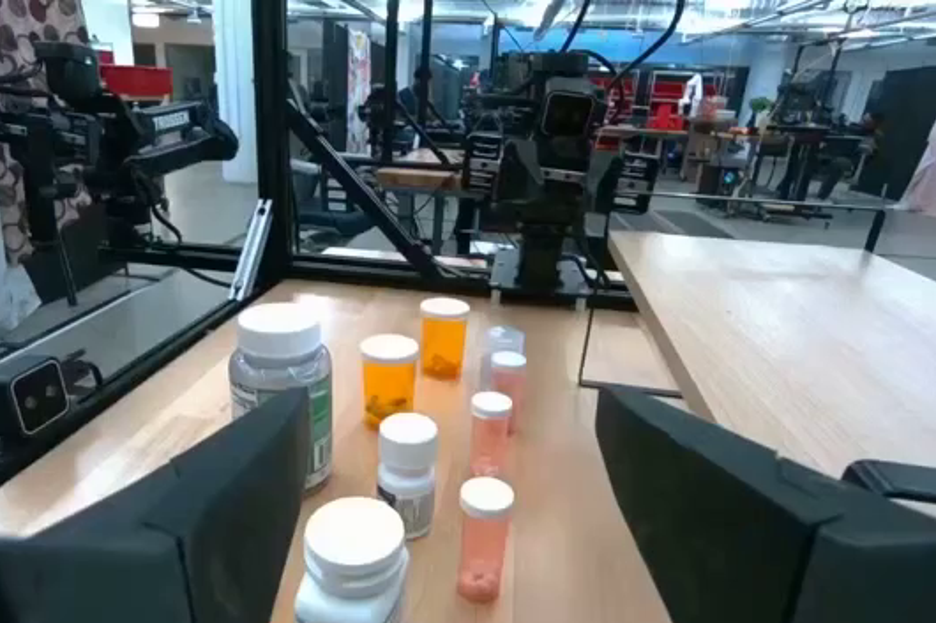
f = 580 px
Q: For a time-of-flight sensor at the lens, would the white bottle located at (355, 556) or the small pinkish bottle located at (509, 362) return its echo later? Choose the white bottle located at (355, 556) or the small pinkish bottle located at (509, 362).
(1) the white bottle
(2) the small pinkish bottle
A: 2
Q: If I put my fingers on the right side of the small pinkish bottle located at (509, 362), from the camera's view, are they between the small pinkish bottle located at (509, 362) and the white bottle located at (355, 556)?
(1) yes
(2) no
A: 2
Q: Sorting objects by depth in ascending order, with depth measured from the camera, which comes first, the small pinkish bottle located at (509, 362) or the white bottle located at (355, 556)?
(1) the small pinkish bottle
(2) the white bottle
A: 2
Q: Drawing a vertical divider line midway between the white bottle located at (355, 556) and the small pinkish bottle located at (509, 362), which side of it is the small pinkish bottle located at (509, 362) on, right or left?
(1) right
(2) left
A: 1
